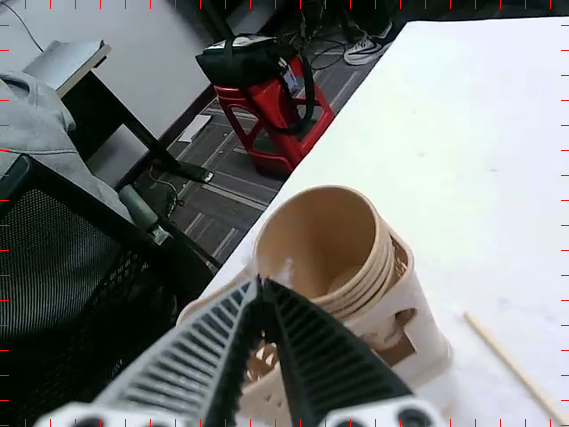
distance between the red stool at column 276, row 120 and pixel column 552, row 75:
1.11 m
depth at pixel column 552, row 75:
0.44 m
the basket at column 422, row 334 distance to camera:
0.27 m
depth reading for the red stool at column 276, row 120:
1.48 m
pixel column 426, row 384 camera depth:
0.33 m
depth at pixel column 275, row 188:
1.66 m
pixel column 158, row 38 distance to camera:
2.04 m
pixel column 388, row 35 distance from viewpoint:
1.95 m
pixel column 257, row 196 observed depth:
1.68 m
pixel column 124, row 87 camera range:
2.01 m
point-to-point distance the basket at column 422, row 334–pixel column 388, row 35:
1.97 m
